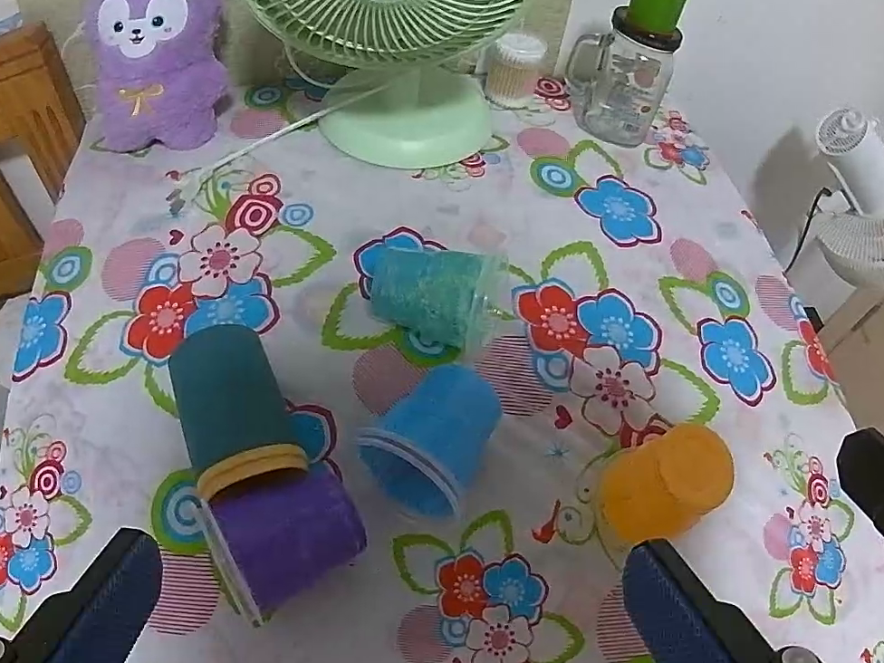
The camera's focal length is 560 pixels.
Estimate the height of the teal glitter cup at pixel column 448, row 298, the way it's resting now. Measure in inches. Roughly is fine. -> Roughly 3 in
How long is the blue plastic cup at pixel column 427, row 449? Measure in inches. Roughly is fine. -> Roughly 4 in
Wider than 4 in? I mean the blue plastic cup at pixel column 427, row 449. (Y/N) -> N
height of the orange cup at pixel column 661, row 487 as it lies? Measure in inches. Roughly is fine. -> Roughly 3 in
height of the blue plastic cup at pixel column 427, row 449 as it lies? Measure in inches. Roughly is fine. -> Roughly 3 in
